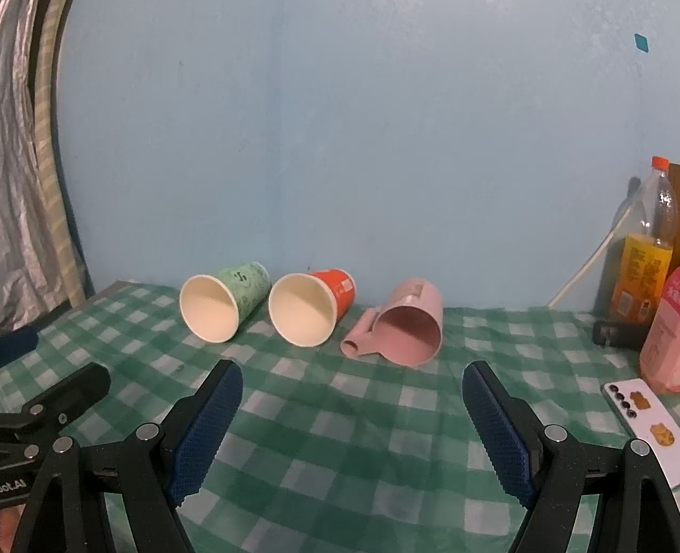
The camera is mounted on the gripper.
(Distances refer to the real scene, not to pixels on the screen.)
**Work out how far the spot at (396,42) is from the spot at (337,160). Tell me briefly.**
0.185 m or so.

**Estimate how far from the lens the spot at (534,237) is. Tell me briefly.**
Maybe 0.405 m.

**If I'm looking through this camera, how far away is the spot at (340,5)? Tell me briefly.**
Estimated at 0.334 m.

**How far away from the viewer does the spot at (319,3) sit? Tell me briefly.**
Close to 0.337 m.

